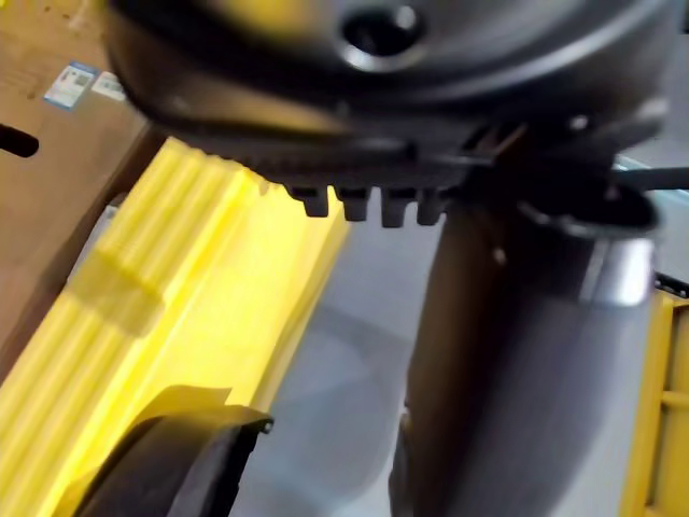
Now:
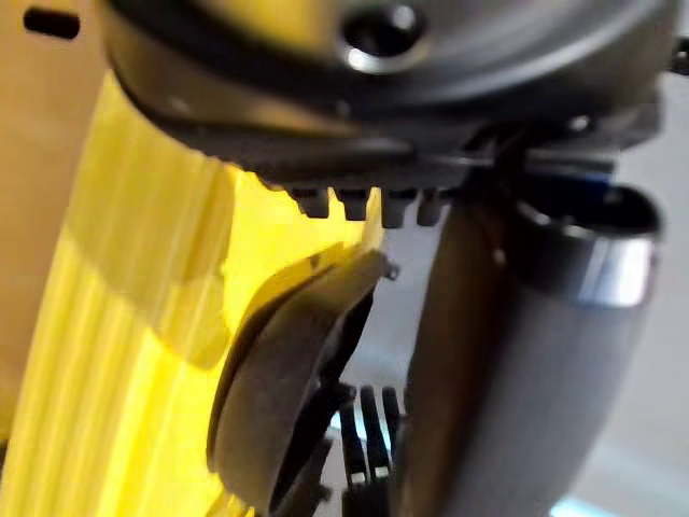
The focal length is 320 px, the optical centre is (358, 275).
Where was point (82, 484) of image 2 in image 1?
out of view
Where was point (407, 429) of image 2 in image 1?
on the gripper
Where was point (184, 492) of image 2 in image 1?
out of view
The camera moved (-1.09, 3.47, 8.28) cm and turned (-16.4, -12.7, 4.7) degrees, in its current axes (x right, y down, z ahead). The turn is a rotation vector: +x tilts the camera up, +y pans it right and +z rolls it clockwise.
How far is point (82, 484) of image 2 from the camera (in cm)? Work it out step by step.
In image 1: out of view, so can't triangulate
Depth ≈ 10.8 cm
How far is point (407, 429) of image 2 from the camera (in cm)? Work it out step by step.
In image 1: it moves with the camera, so can't triangulate
Depth ≈ 7.1 cm
